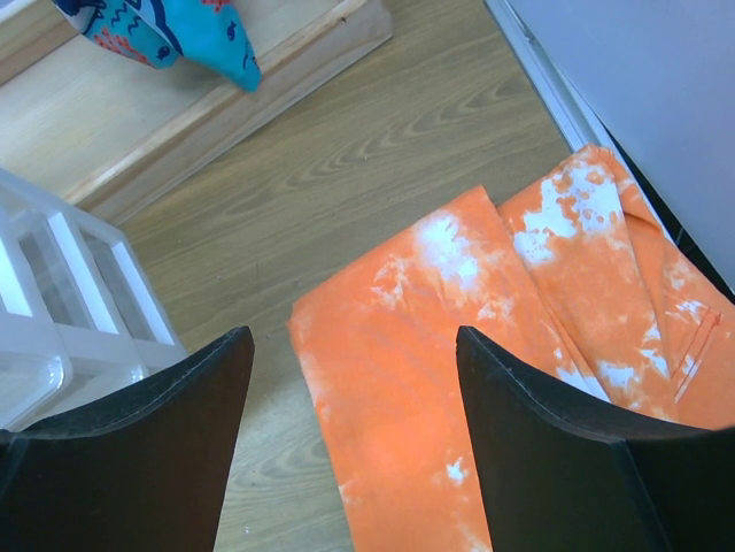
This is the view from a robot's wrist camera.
(1) whats closer to the camera pixel (431, 176) or pixel (440, 442)
Solution: Pixel (440, 442)
(2) I'd like the distance from the camera to pixel (450, 148). Report lengths in centimeters.
Solution: About 37.7 cm
(3) At what distance from the camera does pixel (366, 93) appear in centimeters?
Solution: About 40.3 cm
(4) Pixel (7, 289) — depth in centimeters?
Solution: About 23.3 cm
(5) Give the depth of pixel (503, 122) relative to the camera. Report lengths in centimeters.
Solution: About 37.6 cm
(6) camera to pixel (40, 82) distance pls
Report lengths in centimeters.
Solution: About 45.8 cm
